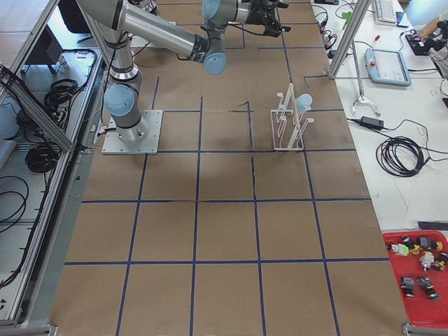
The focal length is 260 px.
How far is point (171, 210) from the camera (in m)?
1.046
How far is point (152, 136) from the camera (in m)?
1.212
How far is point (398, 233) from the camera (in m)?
1.036
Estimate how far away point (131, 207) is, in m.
1.054
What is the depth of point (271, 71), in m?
1.442
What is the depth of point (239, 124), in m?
1.260
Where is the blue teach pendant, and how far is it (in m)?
(383, 66), 1.520 m
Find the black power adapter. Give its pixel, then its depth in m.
(369, 121), 1.328 m
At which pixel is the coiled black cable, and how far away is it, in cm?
(400, 157), 123.5 cm
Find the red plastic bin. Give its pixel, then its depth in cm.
(422, 310), 92.1 cm
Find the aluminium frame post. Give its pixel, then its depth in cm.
(358, 14), 110.2 cm
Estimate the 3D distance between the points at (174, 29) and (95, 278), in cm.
88.5
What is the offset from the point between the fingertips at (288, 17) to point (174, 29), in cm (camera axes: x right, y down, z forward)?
-39.0, 13.5, -17.5
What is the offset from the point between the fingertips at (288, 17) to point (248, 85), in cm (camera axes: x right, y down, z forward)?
-10.5, 12.6, 41.9
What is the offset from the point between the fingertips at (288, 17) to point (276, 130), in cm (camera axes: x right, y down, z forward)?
1.3, 38.6, 26.6
